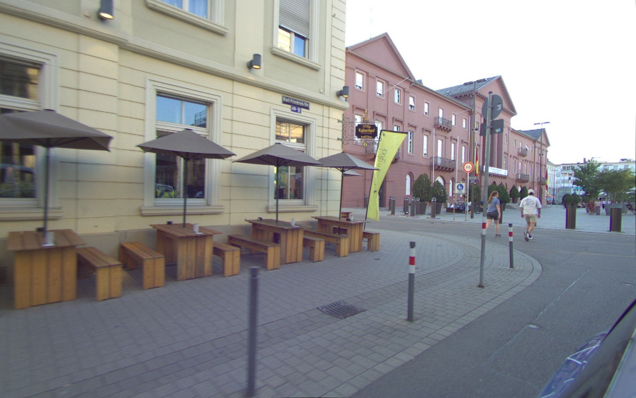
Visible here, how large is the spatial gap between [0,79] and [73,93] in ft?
2.97

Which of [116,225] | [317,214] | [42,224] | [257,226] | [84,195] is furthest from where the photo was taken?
[317,214]

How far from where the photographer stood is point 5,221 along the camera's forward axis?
4987 millimetres

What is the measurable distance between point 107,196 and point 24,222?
1182 millimetres

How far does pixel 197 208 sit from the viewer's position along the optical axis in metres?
7.02

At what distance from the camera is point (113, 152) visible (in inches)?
233

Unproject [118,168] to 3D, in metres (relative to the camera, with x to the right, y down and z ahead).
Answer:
(-3.60, -0.47, 6.05)

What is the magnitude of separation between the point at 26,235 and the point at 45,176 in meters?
1.00

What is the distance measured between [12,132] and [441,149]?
151ft

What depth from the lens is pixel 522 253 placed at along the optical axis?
8.69 meters

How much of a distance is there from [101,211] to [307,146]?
208 inches

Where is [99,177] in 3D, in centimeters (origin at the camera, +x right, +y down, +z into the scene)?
(-376, -30, 577)

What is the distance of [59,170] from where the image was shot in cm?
541

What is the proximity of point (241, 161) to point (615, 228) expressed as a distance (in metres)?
15.9

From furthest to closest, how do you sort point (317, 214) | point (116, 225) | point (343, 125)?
point (343, 125), point (317, 214), point (116, 225)

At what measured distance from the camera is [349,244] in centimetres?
809

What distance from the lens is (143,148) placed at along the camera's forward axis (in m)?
5.48

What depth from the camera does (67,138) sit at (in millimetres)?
4965

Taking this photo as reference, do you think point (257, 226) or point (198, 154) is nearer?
point (198, 154)

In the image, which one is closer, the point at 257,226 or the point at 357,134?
the point at 257,226

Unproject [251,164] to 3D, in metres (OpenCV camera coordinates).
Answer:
(-1.51, -0.72, 7.99)

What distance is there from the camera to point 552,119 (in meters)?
33.6

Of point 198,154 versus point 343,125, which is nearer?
point 198,154
